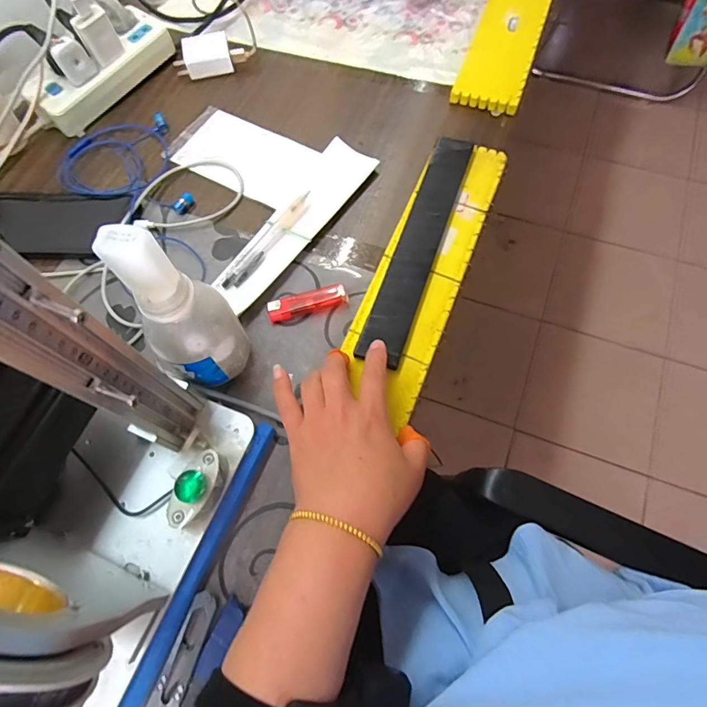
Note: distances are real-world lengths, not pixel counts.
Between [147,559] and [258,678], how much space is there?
0.150 metres

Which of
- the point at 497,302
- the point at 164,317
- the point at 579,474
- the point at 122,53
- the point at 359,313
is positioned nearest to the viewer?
the point at 164,317

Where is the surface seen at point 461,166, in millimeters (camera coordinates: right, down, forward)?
(117, -203, 479)

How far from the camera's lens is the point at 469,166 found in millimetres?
487

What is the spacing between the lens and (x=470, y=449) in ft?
3.400

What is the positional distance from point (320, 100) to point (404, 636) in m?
0.580

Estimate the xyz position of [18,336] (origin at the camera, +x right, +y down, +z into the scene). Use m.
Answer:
(-0.147, -0.007, 0.194)

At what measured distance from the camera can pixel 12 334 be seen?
0.192 meters

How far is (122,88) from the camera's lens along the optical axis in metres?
0.561

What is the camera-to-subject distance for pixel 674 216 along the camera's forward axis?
1231mm

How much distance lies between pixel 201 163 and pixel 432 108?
0.950ft

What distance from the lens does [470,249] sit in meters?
0.449

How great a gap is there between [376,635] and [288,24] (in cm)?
74.4

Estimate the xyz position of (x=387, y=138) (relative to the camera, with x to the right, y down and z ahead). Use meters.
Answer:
(0.041, -0.258, 0.529)

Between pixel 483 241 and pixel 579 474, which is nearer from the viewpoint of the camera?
pixel 579 474

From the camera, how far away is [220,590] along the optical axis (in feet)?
1.132

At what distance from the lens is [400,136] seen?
0.530m

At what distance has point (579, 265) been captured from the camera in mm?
1176

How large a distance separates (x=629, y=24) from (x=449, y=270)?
1.639m

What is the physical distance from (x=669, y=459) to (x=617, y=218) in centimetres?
69.5

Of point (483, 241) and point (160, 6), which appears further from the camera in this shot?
point (483, 241)

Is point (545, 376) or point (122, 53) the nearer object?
point (122, 53)

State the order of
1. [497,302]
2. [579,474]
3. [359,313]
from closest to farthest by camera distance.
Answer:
[359,313] → [579,474] → [497,302]
